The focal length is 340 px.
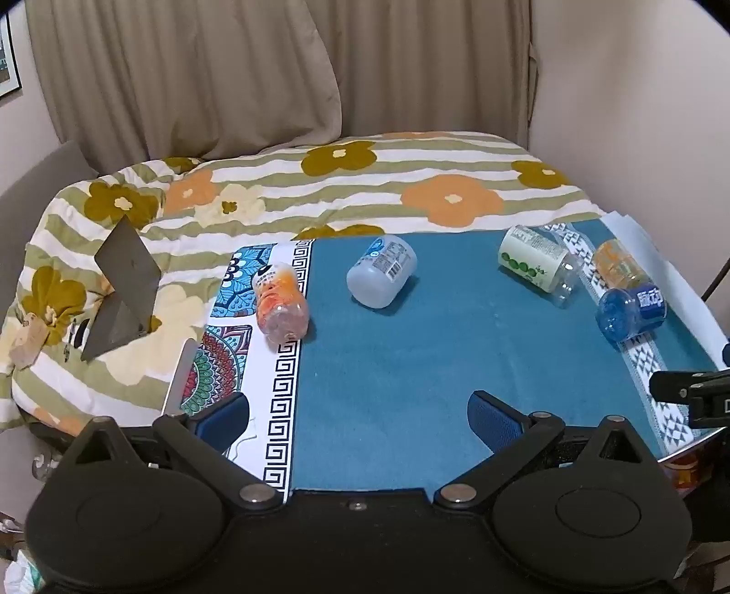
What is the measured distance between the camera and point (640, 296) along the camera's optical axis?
0.993ft

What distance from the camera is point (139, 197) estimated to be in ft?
3.496

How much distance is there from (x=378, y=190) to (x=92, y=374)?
0.914 meters

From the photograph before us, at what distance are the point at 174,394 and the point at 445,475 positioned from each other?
0.279 m

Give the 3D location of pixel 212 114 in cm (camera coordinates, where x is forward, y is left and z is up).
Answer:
(123.4, 65.3, 91.3)

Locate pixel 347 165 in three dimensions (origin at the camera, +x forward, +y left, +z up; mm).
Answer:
(1060, 33, 508)

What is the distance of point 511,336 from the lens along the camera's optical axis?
1.191 feet

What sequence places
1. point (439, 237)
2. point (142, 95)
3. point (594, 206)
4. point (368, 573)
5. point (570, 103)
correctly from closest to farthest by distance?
point (368, 573) < point (439, 237) < point (594, 206) < point (570, 103) < point (142, 95)

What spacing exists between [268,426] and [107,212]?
1.091 m

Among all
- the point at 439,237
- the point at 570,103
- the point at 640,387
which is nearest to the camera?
the point at 640,387

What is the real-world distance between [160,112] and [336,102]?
2.643ft

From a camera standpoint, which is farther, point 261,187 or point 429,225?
point 261,187

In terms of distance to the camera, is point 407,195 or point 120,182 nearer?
point 407,195

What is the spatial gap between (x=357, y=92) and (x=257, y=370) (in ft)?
4.428

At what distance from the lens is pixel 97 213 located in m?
0.883

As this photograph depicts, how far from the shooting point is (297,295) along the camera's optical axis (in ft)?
1.203

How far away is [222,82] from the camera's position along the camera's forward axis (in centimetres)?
107.9

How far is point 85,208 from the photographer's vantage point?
0.856 m

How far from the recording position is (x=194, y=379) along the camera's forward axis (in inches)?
13.60

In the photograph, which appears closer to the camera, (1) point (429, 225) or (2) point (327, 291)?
(2) point (327, 291)

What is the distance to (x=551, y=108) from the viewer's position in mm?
1043

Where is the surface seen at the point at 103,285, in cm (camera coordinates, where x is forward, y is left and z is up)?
(78.6, 74.2, 9.3)

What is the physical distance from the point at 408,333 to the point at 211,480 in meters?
0.331
